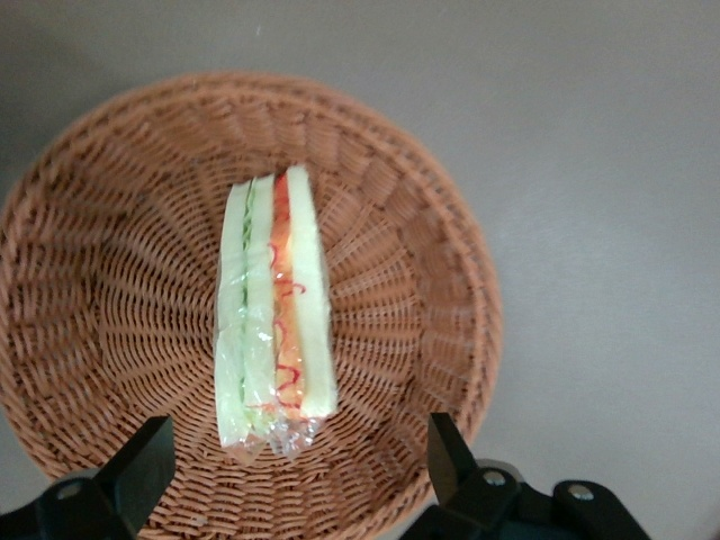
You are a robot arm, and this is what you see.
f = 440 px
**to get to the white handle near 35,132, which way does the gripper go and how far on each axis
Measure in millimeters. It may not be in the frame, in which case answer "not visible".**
not visible

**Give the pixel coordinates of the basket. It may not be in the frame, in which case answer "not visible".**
111,281

